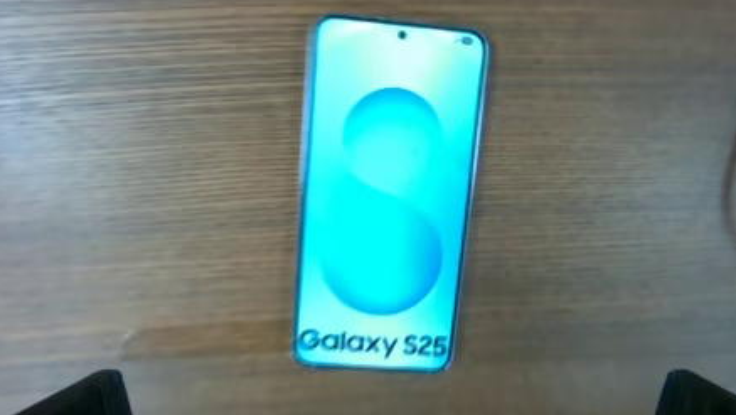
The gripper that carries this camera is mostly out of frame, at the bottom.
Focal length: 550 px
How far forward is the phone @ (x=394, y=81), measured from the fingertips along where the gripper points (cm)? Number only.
14.8

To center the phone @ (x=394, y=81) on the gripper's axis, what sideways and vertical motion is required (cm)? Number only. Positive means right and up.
(-0.1, 2.1)

